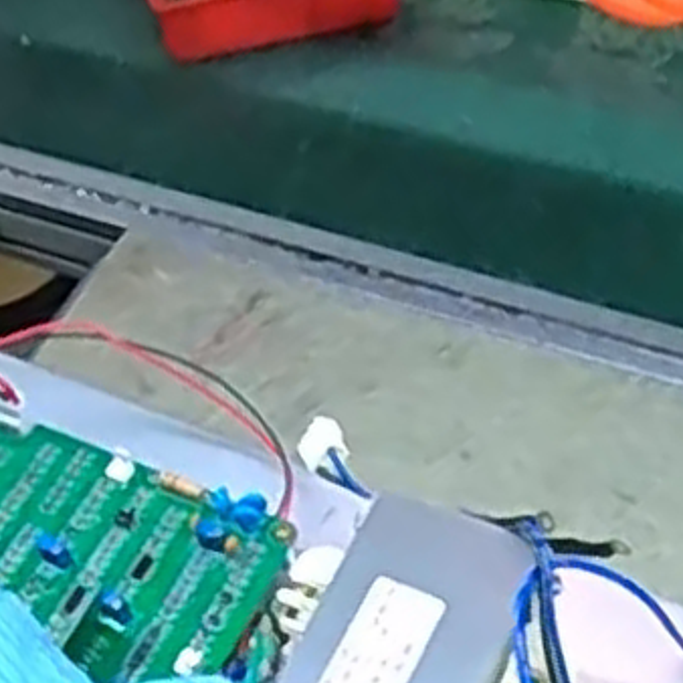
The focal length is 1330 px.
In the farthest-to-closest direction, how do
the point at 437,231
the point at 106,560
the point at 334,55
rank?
the point at 334,55
the point at 437,231
the point at 106,560

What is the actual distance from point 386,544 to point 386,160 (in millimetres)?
582

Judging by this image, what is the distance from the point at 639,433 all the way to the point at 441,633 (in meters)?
0.444

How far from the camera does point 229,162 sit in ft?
3.064

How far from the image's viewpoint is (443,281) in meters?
0.867

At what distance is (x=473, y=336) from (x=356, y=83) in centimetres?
24.7

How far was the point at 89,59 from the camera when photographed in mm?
1000

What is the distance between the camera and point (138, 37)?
1009mm

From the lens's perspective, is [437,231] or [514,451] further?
[437,231]

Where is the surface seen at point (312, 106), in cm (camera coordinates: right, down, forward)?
(-2.1, -17.2, 96.9)

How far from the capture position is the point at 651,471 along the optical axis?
2.484 feet

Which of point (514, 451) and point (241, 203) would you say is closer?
point (514, 451)

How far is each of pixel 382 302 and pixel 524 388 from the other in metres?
0.113

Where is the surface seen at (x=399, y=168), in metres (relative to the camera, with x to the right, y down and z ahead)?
(0.040, -0.120, 0.917)

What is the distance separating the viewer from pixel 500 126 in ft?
3.089

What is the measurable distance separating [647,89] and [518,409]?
0.965ft

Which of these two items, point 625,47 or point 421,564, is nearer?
point 421,564

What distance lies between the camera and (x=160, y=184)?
0.926 meters

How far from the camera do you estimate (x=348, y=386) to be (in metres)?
0.807

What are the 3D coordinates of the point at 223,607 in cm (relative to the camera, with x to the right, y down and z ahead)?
(-3.9, 8.7, 43.9)

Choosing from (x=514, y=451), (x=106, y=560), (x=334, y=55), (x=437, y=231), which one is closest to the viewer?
(x=106, y=560)

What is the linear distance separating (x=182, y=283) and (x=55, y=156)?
16.3 centimetres

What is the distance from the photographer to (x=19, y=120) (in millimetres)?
977
